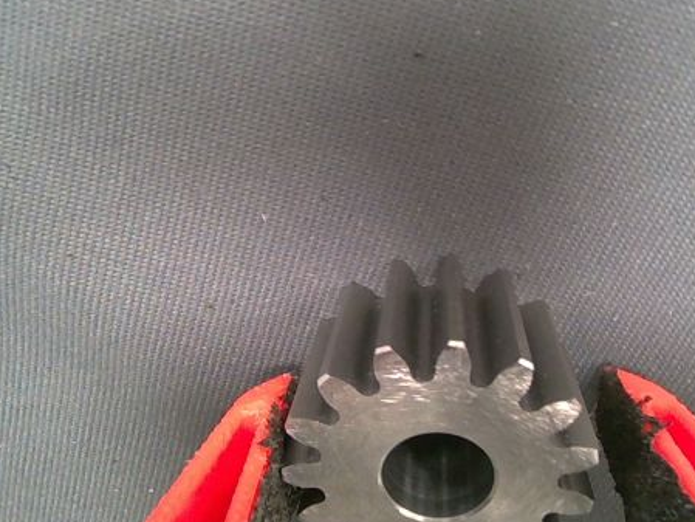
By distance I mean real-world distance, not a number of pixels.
the spot at pixel (647,488) to the spot at pixel (542,228) straight line: 3.9 cm
the spot at pixel (468,496) z distance from camera: 7.9 cm
depth at the spot at pixel (667,194): 8.0 cm
foreground pick, the spot at pixel (78,448) vs the spot at pixel (311,386): the spot at pixel (311,386)
depth at the spot at pixel (511,219): 8.4 cm
the spot at pixel (667,194) to the spot at pixel (78,448) dist: 10.7 cm
point-to-point distance the spot at pixel (468,496)–the spot at pixel (511,219): 3.8 cm
